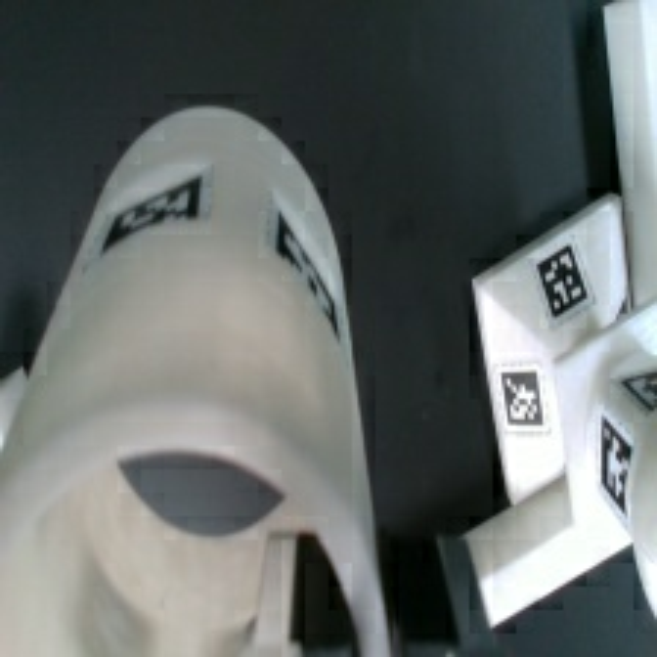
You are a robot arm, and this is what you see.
<question>From the camera, how far is pixel (406, 529)?
a) 306 millimetres
b) 141 millimetres
c) 666 millimetres
d) 1447 millimetres</question>
<answer>a</answer>
<question>How far is pixel (406, 529) from pixel (429, 503)? (Unit: mm)</question>
<answer>18 millimetres.</answer>
<question>distance pixel (16, 356) and pixel (417, 192)
a) 115 millimetres
b) 503 millimetres
c) 240 millimetres</question>
<answer>c</answer>
<question>Camera distance of pixel (16, 356)?
a) 270 millimetres
b) 556 millimetres
c) 131 millimetres</question>
<answer>a</answer>
